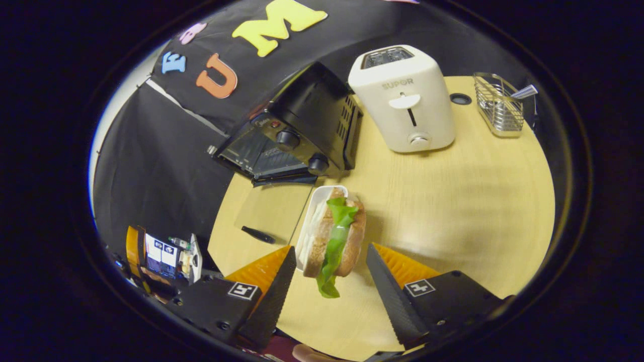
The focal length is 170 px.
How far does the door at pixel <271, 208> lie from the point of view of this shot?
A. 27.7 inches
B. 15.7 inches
B
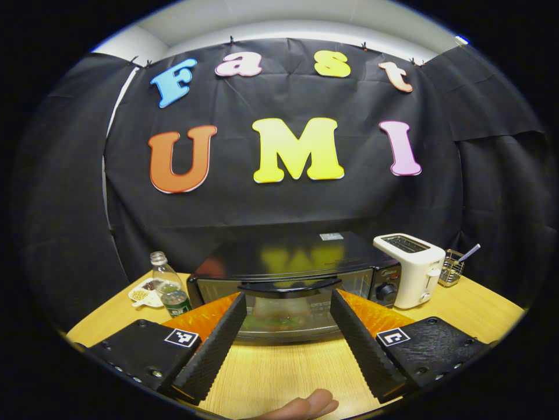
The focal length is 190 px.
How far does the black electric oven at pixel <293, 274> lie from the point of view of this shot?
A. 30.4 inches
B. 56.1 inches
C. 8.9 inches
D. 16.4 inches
C
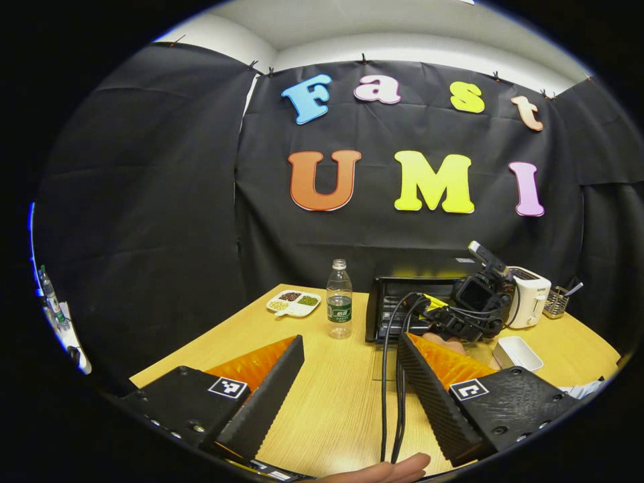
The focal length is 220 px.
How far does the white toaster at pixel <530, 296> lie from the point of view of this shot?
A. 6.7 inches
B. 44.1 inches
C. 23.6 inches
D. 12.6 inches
D
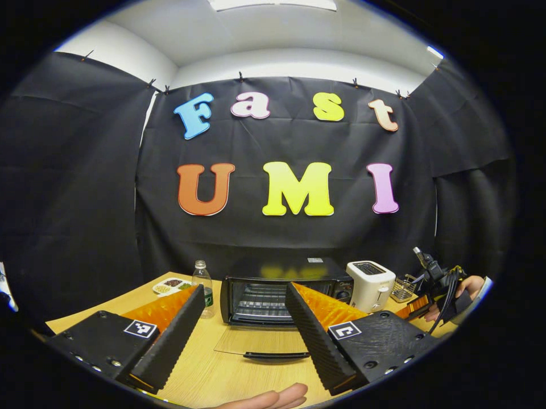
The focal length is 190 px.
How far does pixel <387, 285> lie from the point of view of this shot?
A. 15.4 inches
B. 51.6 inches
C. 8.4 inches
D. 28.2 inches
A
